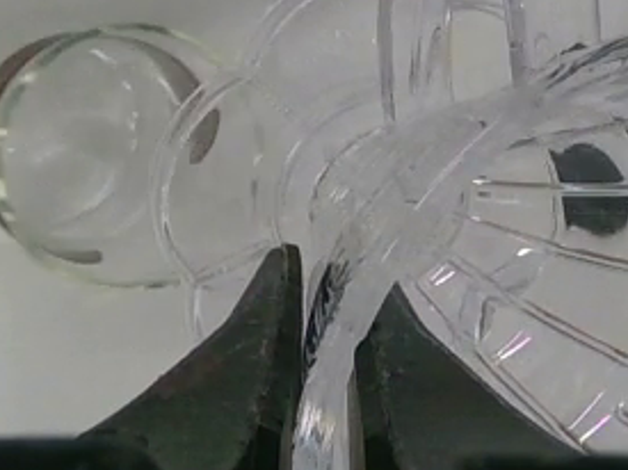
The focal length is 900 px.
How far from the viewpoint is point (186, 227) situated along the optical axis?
381 mm

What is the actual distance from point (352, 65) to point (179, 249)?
0.12m

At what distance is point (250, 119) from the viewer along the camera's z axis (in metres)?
0.39

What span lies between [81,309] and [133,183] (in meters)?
0.06

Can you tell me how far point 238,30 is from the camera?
1.260 ft

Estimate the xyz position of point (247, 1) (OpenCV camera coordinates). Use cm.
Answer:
(-2.9, -10.2, 38.3)

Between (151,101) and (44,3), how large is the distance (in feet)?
0.18

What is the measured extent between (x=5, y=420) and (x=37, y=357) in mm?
27

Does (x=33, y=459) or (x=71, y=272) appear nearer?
(x=33, y=459)

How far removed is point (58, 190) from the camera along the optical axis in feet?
1.14

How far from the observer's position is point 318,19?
40.1cm

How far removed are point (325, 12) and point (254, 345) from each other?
0.32m

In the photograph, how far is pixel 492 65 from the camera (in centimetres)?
45.0

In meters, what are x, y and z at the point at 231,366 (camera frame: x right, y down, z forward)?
(-0.009, 0.014, 0.096)

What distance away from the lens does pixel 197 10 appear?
0.37 meters

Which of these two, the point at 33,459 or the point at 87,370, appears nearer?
the point at 33,459

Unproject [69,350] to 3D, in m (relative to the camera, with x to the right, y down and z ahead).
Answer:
(-0.099, 0.046, 0.375)

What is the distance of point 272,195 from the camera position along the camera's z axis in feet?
1.31

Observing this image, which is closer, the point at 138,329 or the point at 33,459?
the point at 33,459

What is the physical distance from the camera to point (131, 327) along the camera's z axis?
38.5 cm

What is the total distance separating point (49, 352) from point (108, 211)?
6.3 cm
